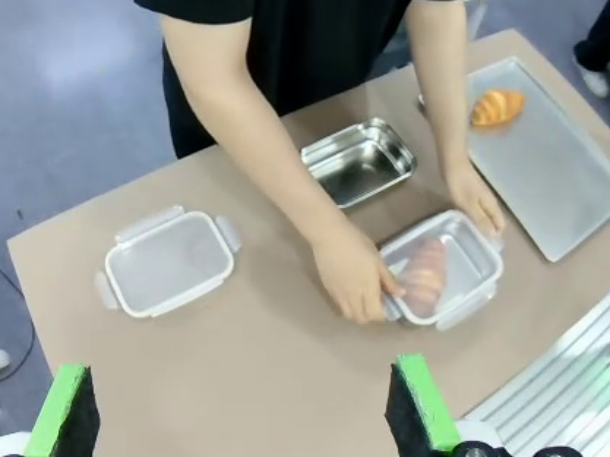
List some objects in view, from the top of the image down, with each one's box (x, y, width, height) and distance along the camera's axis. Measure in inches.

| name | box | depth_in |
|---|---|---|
| croissant | [471, 89, 54, 37] | 36.4 |
| gray rectangular tray | [301, 119, 116, 89] | 36.2 |
| clear container lid | [97, 207, 141, 111] | 32.6 |
| clear container lid | [380, 211, 123, 116] | 31.7 |
| croissant | [398, 239, 48, 79] | 30.2 |

